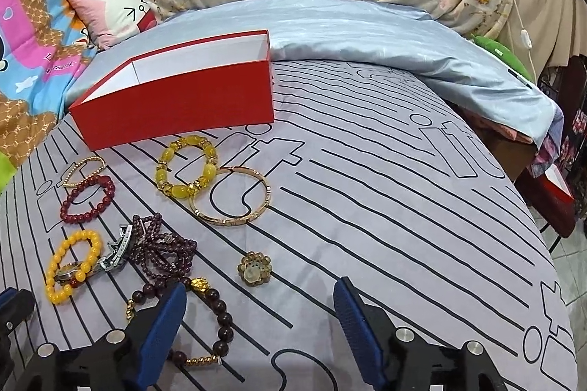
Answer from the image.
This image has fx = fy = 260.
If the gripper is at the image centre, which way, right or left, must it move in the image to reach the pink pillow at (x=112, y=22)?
left
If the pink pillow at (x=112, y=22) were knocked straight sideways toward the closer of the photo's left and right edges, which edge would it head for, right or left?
left
